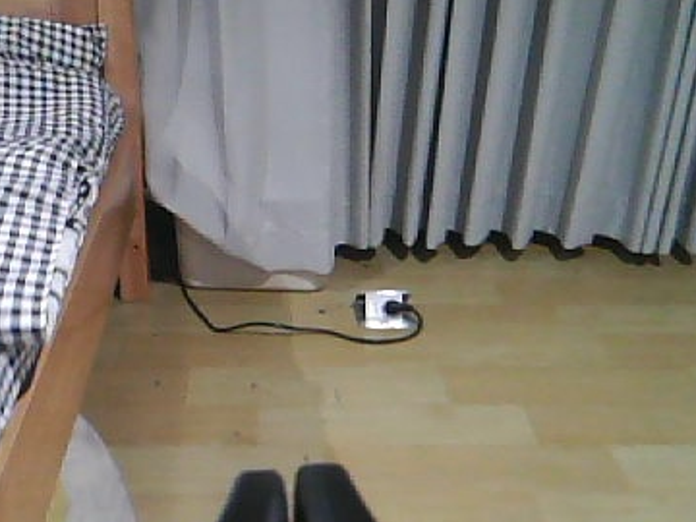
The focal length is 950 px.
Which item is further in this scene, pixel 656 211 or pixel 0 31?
pixel 656 211

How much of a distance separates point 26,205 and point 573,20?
4.479 ft

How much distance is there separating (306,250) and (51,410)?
96.7 centimetres

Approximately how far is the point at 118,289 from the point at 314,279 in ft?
1.390

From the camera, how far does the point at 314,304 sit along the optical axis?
2.062 meters

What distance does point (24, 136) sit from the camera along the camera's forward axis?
1.354 m

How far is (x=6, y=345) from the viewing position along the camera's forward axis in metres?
0.978

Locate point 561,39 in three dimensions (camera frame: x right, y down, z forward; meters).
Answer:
(0.449, -0.467, 2.087)

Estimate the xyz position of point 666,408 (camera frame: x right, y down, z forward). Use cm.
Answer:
(57.7, 27.1, 178.8)

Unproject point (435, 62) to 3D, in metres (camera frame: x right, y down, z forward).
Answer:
(0.186, -0.421, 2.075)

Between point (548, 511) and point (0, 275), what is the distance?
3.069 ft

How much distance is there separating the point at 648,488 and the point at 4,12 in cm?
140.2

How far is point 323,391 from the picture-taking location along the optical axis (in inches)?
69.72

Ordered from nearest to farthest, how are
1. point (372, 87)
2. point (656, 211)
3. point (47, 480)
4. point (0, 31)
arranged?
point (47, 480) < point (0, 31) < point (372, 87) < point (656, 211)

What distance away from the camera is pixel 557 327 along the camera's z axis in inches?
79.96

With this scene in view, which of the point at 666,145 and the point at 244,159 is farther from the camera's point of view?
the point at 666,145

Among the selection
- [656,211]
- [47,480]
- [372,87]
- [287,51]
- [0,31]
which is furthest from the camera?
[656,211]

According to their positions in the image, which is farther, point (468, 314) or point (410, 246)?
point (410, 246)

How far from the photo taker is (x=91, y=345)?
140.2 cm

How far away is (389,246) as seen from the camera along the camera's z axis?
2.337 m

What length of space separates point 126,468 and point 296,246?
67.0cm

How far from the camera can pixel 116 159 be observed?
5.461 feet

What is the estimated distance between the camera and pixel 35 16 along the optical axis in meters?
1.764
